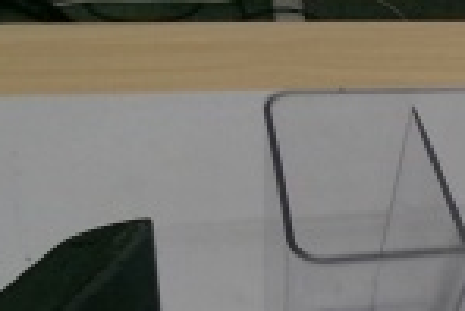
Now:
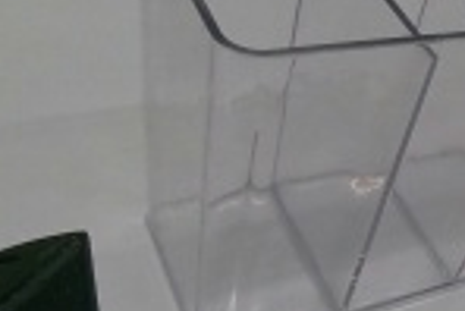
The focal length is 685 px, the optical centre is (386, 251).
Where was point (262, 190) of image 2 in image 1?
moved
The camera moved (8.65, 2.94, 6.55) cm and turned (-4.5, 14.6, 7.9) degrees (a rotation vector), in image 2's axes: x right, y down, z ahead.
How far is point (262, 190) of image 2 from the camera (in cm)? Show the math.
Same point in image 1: it moved, so can't triangulate
Estimated depth ≈ 14.4 cm
